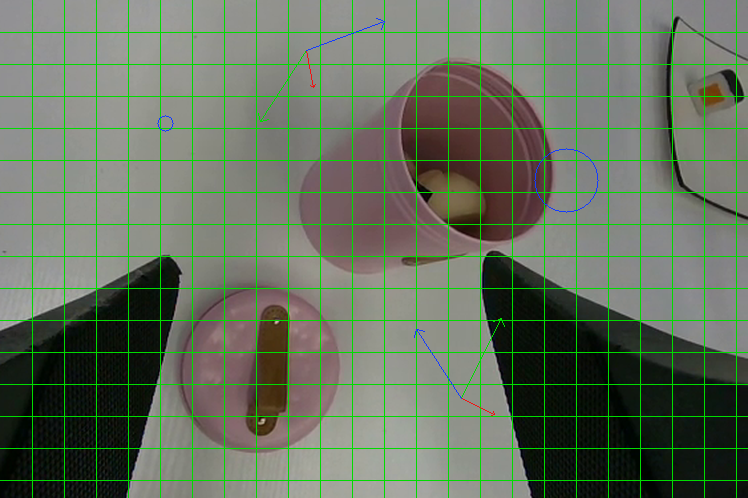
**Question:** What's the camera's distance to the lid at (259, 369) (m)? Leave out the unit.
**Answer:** 0.336

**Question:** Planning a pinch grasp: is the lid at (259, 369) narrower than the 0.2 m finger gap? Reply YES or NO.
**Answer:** YES.

